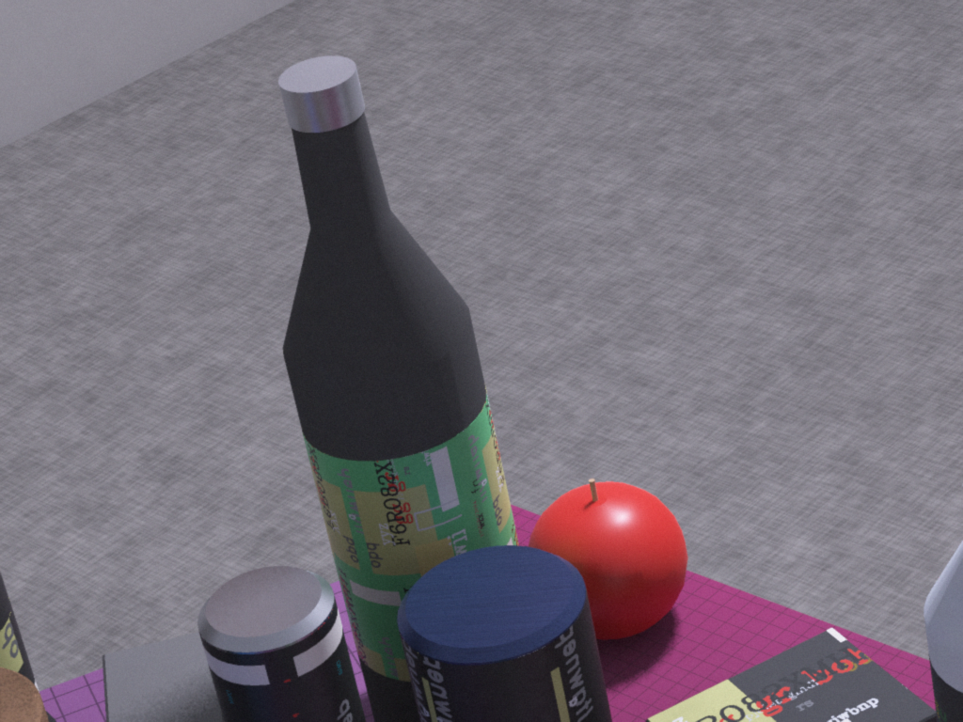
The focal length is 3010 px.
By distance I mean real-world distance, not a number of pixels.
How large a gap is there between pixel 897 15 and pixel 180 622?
1360mm

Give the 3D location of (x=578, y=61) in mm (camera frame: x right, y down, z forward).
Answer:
(123, -379, 3811)

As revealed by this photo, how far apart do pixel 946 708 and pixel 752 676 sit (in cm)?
15.2

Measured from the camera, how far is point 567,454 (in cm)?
304.0

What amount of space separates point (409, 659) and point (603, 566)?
140 millimetres

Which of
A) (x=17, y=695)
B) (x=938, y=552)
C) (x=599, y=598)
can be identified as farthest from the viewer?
(x=938, y=552)

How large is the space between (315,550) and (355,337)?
1.827 meters

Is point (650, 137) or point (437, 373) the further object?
point (650, 137)

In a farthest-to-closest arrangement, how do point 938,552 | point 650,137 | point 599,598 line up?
point 650,137 > point 938,552 > point 599,598

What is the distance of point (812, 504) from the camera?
9.479ft

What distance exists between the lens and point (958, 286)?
318.3 cm

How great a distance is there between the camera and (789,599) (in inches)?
108.91

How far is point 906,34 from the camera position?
3.712 metres

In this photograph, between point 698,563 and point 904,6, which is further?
point 904,6

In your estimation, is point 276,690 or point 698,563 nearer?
point 276,690

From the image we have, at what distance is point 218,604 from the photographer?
45.10 inches

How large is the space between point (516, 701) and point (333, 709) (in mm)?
70

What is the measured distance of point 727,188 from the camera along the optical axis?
11.340 ft

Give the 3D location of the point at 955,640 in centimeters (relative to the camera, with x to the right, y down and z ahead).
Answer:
(16.7, 9.8, 106.0)

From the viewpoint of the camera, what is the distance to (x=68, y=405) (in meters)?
3.303

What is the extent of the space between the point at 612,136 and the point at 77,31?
0.764 metres

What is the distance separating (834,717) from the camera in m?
1.191

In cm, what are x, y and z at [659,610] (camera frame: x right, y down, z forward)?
(7.6, 10.7, 128.6)
